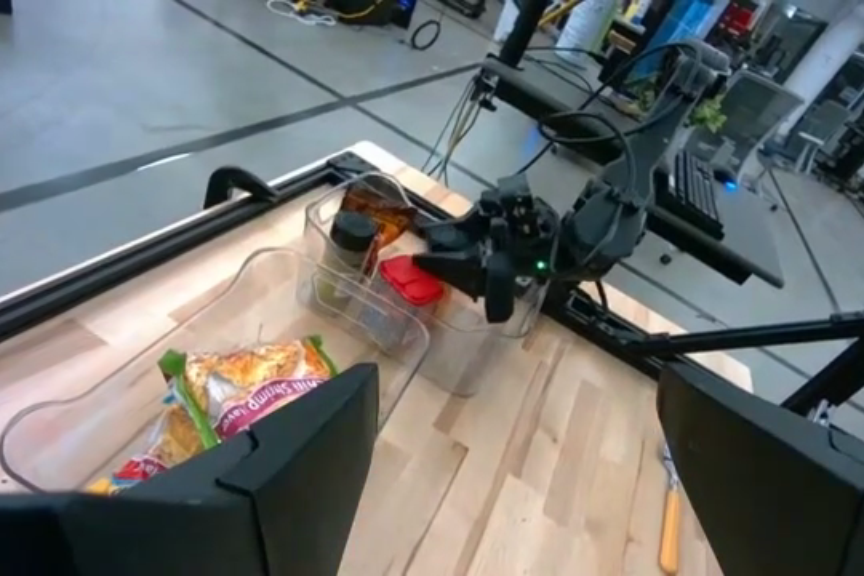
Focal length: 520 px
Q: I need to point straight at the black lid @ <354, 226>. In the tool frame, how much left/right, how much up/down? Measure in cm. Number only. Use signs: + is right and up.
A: (-13.2, -5.9)
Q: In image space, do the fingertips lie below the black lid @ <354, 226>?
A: yes
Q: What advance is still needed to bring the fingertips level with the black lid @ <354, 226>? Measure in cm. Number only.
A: 41.1
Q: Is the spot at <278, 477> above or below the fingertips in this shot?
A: below
